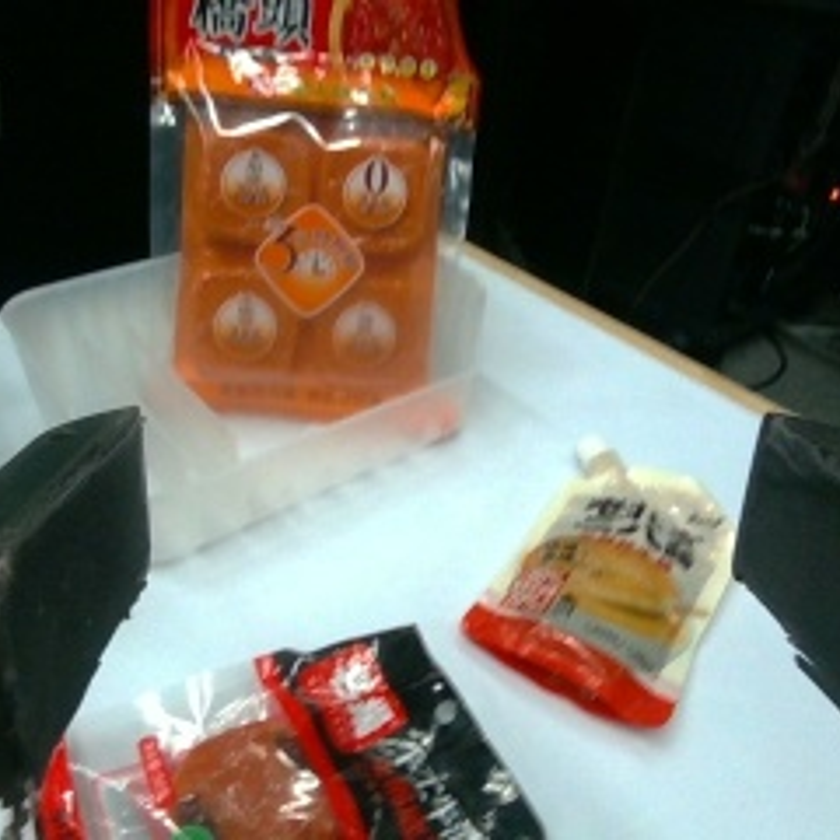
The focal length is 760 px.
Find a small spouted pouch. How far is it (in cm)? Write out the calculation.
Pixel: (603, 579)
Edges: (529, 537), (706, 630)
Size in pixels = √((706 − 529)² + (630 − 537)²) = 200 px
Physical size ≈ 8.9 cm
Distance from the camera = focal length × physical size ÷ size in pixels = 760 × 8.9 ÷ 200 = 33.8 cm
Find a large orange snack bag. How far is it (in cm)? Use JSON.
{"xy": [313, 201], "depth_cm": 42.6}
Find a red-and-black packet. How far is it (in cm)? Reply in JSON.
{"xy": [302, 750], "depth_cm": 27.2}
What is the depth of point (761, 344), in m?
1.86
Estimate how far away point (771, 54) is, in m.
1.32
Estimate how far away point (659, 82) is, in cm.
143.8
